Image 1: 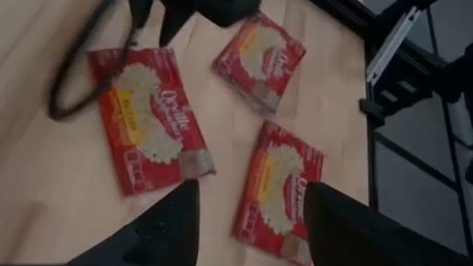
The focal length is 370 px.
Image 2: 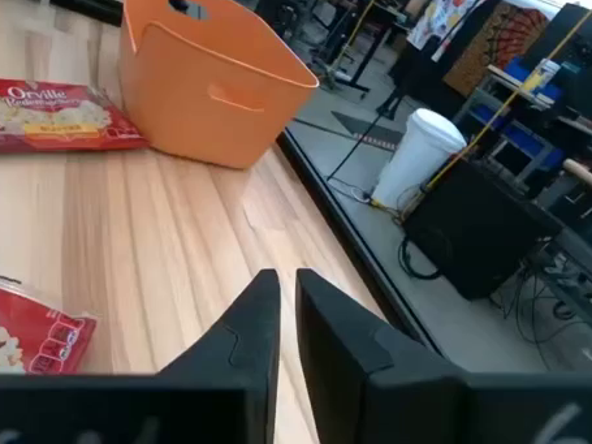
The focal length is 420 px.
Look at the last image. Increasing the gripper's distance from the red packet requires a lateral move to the right.
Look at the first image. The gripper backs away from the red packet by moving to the right.
